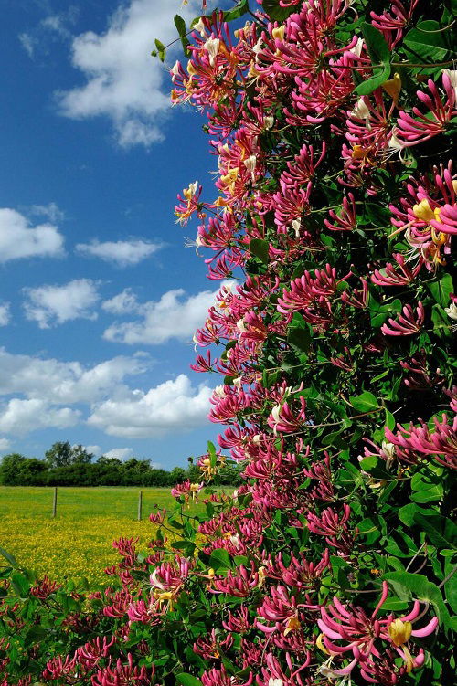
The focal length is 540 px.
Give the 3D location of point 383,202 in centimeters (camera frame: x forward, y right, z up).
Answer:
(175, 50, 46)

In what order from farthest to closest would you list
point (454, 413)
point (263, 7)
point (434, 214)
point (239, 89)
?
point (239, 89) → point (263, 7) → point (454, 413) → point (434, 214)

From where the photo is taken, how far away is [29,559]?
13695mm

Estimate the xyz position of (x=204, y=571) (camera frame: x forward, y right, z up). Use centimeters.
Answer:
(233, -10, -99)

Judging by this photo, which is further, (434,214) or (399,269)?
(399,269)

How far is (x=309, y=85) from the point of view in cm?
165

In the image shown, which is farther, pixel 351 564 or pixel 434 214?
pixel 351 564

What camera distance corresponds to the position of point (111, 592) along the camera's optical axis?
3.16 metres

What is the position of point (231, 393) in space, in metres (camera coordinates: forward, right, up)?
(2.39, 0.01, -0.22)

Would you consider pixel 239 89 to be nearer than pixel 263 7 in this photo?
No

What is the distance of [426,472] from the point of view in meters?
1.47

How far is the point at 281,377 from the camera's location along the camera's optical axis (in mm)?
2141

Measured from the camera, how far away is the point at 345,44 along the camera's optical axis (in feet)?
5.61

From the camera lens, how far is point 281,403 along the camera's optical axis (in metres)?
1.92

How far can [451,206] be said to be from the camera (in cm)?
117

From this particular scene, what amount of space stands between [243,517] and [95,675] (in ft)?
3.33

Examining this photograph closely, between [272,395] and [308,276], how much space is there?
55 centimetres

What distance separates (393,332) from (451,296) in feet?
0.65

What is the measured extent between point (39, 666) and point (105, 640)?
0.38m

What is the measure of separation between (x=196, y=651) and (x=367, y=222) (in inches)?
67.3

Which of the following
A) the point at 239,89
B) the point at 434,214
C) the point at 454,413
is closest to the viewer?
the point at 434,214

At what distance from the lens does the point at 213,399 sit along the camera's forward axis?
2359 mm

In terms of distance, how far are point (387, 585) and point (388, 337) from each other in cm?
75
